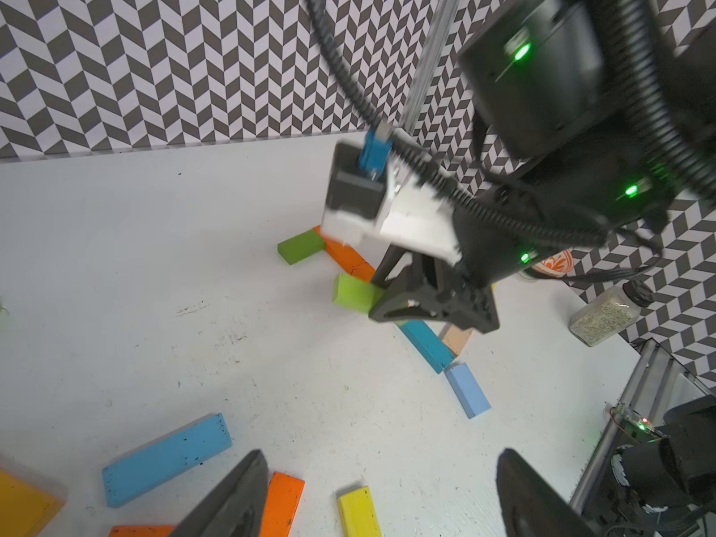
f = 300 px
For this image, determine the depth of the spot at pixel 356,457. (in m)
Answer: 0.291 m
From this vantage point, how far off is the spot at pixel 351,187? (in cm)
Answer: 17.5 cm
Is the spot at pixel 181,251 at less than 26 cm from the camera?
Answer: No
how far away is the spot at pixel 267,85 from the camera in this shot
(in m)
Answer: 0.561 m
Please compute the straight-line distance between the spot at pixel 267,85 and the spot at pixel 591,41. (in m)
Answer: 0.545 m
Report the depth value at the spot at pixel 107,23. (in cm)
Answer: 40.5 cm
